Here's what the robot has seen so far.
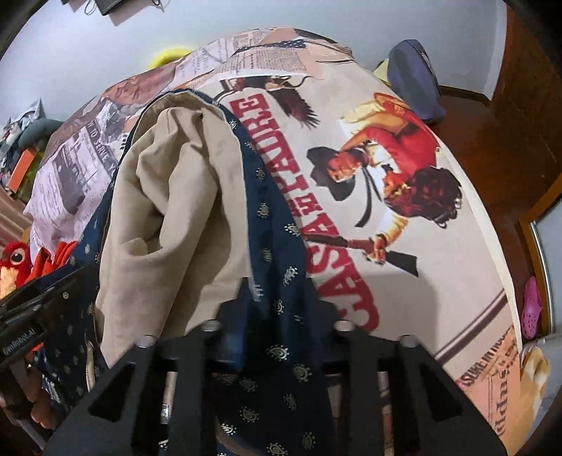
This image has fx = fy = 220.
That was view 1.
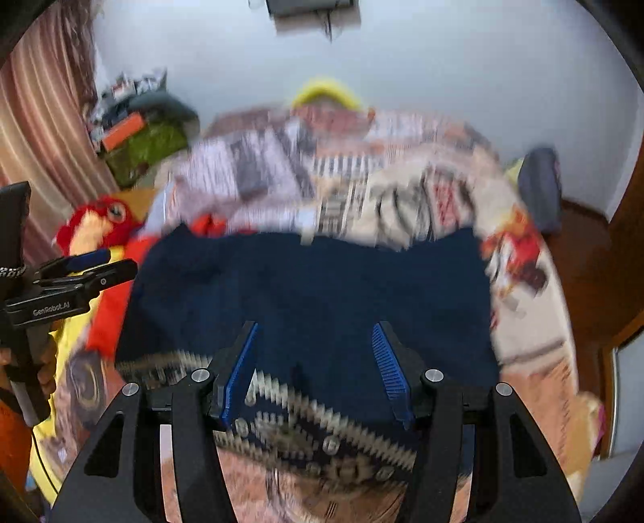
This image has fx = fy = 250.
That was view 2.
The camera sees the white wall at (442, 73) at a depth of 779 mm.
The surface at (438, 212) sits 342 mm from the camera.
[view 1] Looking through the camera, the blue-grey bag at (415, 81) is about 675 mm away.
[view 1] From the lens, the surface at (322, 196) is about 181 mm away.
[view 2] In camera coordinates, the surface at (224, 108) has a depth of 1229 mm.
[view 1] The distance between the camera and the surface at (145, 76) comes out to 306 mm.
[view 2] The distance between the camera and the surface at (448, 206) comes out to 344 mm.
